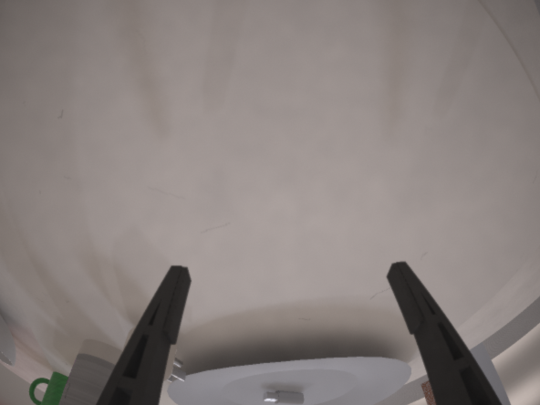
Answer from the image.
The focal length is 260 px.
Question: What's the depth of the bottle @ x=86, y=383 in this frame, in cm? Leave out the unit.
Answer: 12.4

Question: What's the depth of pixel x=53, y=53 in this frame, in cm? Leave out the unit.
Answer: 6.0

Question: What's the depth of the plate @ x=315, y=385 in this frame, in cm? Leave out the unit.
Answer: 19.3

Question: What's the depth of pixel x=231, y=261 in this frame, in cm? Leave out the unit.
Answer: 11.2

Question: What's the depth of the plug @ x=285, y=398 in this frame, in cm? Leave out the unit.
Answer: 18.8

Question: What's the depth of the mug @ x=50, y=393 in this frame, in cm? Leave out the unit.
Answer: 20.4

